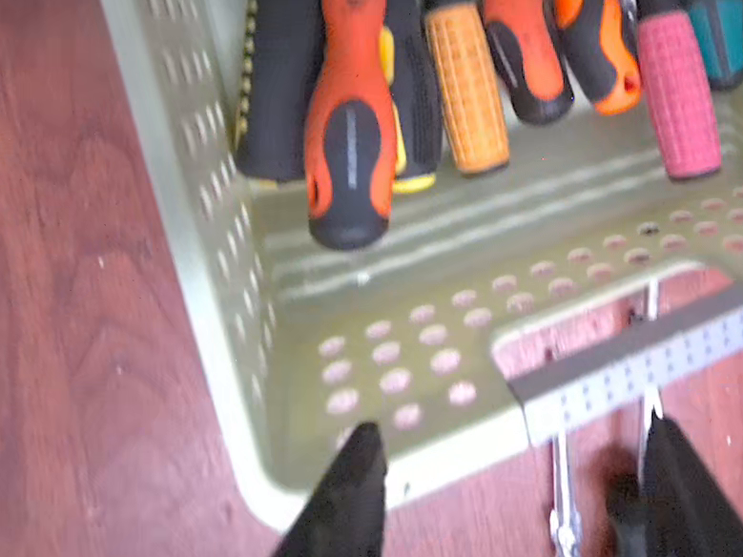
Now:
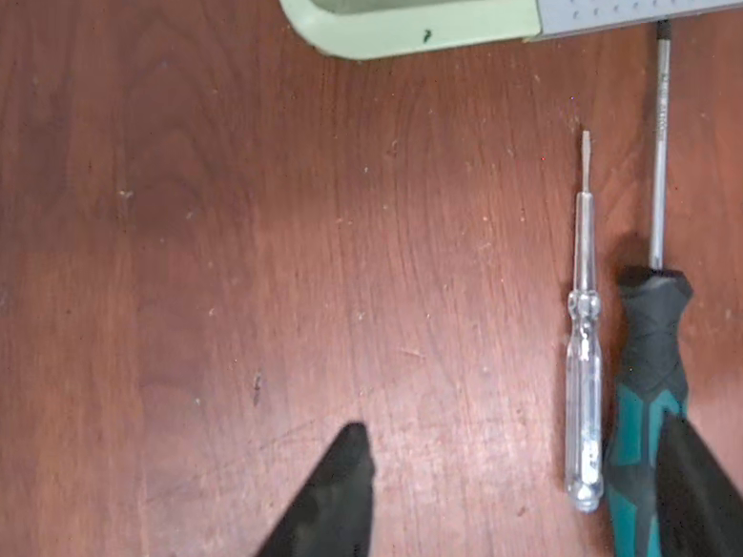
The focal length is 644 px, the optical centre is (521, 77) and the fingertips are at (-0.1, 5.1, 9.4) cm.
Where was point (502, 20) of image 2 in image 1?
[487, 442]
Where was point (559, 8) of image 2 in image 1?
[548, 414]
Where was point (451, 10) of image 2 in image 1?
[431, 451]
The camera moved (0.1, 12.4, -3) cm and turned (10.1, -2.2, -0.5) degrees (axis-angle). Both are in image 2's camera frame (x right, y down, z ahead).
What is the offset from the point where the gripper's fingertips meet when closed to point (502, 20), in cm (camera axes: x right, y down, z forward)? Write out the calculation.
Match in image 1: (487, 442)
Lens distortion: small
With the camera's turn undone = (487, 442) rotated by (-10.1, 2.2, 0.5) degrees = (505, 610)
Shift in y = 610 - 20 = 590 px
Pixels from centre = 610 - 77 = 533 px
Depth = (focal length * move down - pixels from centre * move ahead) / shift = (644 * 12.4 - 533 * (-3)) / 590 = (7985.6 - (-1599)) / 590 = 9584.6 / 590 = 16.2 cm
Right of the camera = (x - centre x) * depth / focal length = (502 - 521) * 16.2 / 644 = -0.5 cm
Down from the camera = (y - centre y) * depth / focal length = (20 - 77) * 16.2 / 644 = -1.4 cm
From the fingertips = (right, down, depth) - fingertips = (-0.5, -1.4, 16.2) - (-0.1, 5.1, 9.4) = (-0.4, -6.5, 6.8) cm
Between the fingers? no
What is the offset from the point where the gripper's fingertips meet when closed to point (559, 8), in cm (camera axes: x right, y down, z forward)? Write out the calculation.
Match in image 1: (548, 414)
Lens distortion: small
With the camera's turn undone = (548, 414) rotated by (-10.1, 2.2, 0.5) degrees = (574, 577)
Shift in y = 577 - 8 = 569 px
Pixels from centre = 577 - 77 = 500 px
Depth = (focal length * move down - pixels from centre * move ahead) / shift = (644 * 12.4 - 500 * (-3)) / 569 = (7985.6 - (-1500)) / 569 = 9485.6 / 569 = 16.7 cm
Right of the camera = (x - centre x) * depth / focal length = (559 - 521) * 16.7 / 644 = 1.0 cm
Down from the camera = (y - centre y) * depth / focal length = (8 - 77) * 16.7 / 644 = -1.8 cm
From the fingertips = (right, down, depth) - fingertips = (1.0, -1.8, 16.7) - (-0.1, 5.1, 9.4) = (1.1, -6.9, 7.3) cm
Between the fingers? no
